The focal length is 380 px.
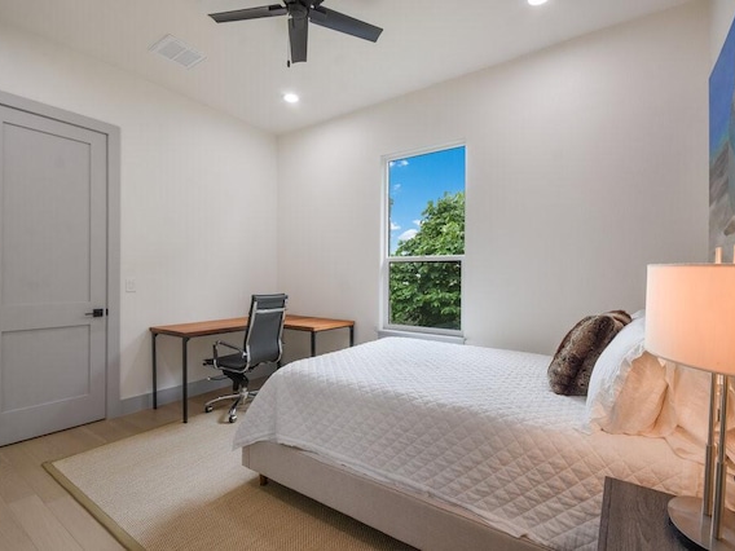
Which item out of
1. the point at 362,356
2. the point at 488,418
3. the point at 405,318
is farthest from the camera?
the point at 405,318

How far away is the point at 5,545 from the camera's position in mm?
1631

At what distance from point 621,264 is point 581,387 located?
1296 millimetres

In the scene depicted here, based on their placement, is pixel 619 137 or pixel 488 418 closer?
pixel 488 418

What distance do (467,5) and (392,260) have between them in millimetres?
2139

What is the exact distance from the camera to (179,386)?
11.8ft

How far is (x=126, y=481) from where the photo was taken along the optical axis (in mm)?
2152

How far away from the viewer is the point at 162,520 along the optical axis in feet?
6.01

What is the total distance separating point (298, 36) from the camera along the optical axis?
7.49 feet

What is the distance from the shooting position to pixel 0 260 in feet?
8.19

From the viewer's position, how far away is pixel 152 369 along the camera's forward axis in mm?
3342

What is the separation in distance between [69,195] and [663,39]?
14.2ft

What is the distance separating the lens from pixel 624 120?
8.61 ft

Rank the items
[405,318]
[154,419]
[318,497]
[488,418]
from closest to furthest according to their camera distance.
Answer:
1. [488,418]
2. [318,497]
3. [154,419]
4. [405,318]

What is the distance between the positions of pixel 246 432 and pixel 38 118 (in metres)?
2.73

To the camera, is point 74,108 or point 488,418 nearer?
point 488,418

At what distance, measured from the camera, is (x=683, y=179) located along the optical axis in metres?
2.44

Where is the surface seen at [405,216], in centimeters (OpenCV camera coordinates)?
(38, -59, 380)

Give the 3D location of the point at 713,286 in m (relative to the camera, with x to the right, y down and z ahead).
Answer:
(0.73, 0.02, 0.82)

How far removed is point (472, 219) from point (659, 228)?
1.25 meters

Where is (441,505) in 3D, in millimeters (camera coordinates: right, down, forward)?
(298, 928, 1528)

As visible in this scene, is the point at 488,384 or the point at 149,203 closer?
the point at 488,384

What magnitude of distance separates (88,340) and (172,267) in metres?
0.93
